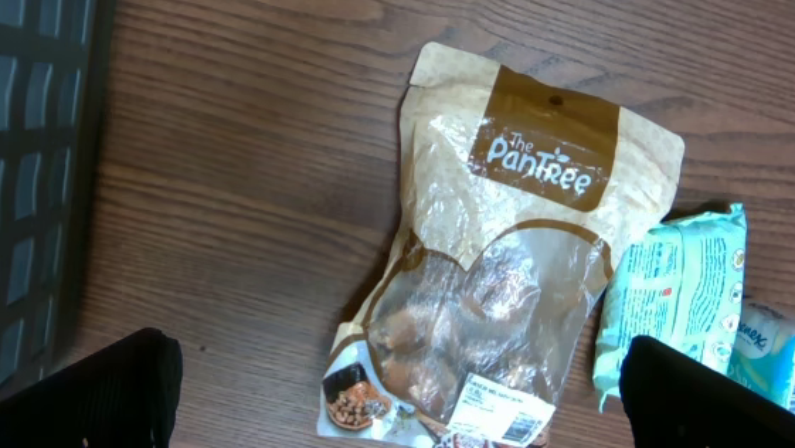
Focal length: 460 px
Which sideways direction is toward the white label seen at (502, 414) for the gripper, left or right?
right
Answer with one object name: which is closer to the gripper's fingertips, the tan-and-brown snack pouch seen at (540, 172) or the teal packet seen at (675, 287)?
tan-and-brown snack pouch
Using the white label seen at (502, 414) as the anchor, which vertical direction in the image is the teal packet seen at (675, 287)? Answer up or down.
up
